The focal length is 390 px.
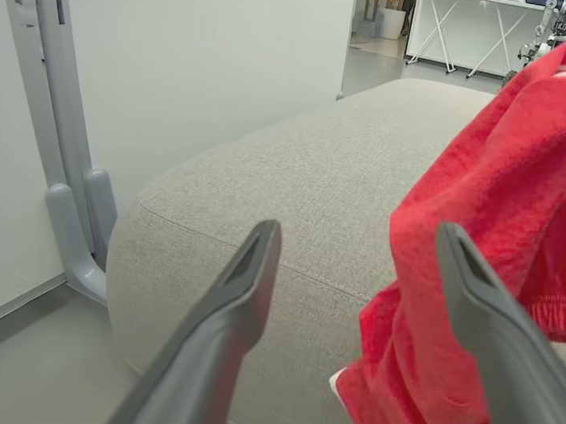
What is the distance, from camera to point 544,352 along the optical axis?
0.201 feet

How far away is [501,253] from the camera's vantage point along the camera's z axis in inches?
5.14

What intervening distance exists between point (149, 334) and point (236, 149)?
0.807 feet

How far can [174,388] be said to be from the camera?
0.065 m

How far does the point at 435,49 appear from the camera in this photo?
3.780 meters

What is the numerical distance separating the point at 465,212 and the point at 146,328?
15.88 inches

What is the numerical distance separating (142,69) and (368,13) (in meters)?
4.320

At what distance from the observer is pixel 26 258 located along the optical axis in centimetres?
64.4

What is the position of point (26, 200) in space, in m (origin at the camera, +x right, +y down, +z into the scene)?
(-0.368, -0.018, 0.618)

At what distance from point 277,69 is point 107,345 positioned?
73.9cm

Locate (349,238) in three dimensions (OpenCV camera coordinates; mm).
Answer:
(65, 25, 368)

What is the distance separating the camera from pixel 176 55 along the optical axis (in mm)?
750

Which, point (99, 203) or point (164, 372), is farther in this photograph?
point (99, 203)

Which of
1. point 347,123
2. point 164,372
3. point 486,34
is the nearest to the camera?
point 164,372

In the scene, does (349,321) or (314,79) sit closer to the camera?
(349,321)

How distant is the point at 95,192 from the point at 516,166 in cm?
69.3

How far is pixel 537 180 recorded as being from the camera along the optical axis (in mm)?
129

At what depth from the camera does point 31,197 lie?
622 millimetres

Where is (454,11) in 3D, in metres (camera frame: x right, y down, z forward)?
(1.663, -1.960, 3.515)

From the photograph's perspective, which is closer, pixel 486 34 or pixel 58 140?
pixel 58 140

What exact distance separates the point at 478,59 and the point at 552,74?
4.125 m

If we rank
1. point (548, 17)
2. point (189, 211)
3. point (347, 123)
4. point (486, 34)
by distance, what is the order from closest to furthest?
point (189, 211), point (347, 123), point (548, 17), point (486, 34)

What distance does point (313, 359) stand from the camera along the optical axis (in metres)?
0.336
